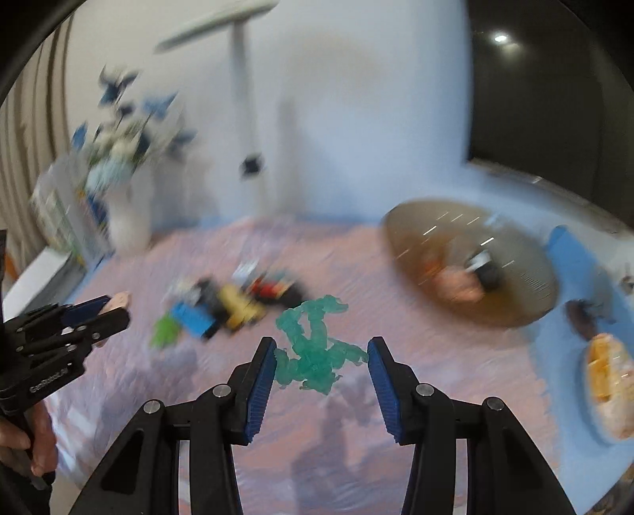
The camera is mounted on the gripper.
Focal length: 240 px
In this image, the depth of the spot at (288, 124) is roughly 38.2 centimeters.
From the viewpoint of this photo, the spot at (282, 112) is 36.7 centimeters away.
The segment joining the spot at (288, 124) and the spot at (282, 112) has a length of 2.7 centimeters.
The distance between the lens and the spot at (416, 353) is 23.5 centimeters.
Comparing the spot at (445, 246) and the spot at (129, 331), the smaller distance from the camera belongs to the spot at (129, 331).
